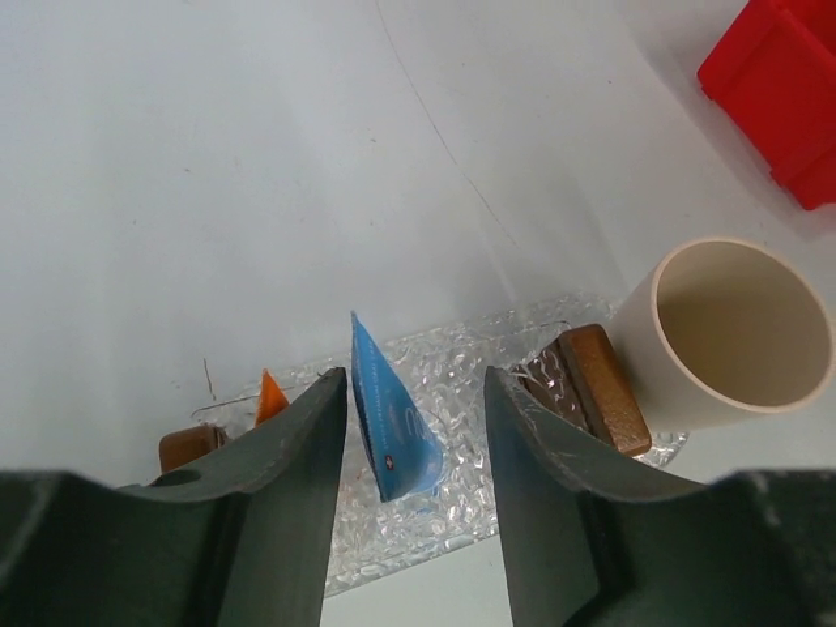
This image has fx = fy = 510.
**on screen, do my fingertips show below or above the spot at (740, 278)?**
below

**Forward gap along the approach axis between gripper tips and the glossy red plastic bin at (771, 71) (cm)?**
28

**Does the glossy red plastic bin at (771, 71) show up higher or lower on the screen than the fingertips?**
higher

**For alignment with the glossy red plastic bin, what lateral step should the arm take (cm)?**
25 to the right

